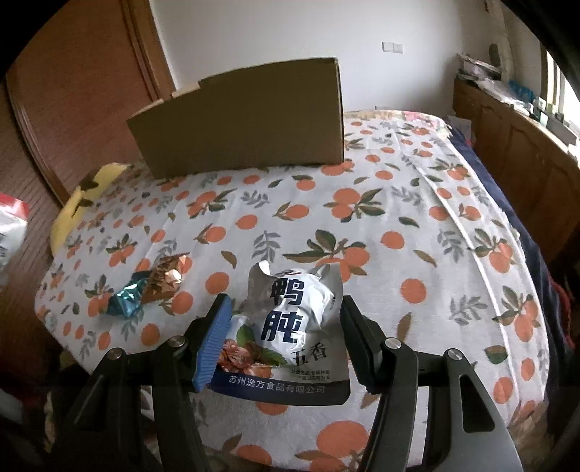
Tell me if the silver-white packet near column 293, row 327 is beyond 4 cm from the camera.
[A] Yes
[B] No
[A] Yes
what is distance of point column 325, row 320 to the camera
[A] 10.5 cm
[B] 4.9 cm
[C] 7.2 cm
[A] 10.5 cm
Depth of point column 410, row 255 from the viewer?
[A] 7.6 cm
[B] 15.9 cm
[B] 15.9 cm
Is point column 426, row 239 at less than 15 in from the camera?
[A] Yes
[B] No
[A] Yes
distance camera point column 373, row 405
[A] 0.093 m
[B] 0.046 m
[A] 0.093 m
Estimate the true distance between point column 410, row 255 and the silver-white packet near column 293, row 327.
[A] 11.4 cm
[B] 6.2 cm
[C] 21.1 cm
[A] 11.4 cm
